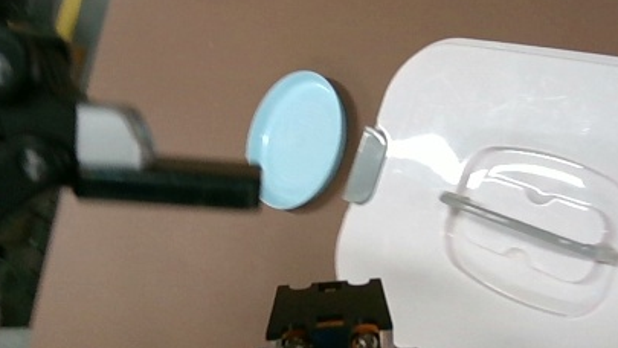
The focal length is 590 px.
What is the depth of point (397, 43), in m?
0.706
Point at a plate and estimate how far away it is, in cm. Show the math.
Position in the image: (296, 139)
Edge pixels: (279, 207), (313, 73)
Span in the image = √((313 - 279)² + (207 - 73)²) = 138 px
Real span ≈ 18.1 cm
Distance = focal length · real span / span in the image = 590 · 18.1 / 138 = 77.4 cm
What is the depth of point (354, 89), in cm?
74.0
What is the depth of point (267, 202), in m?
0.790
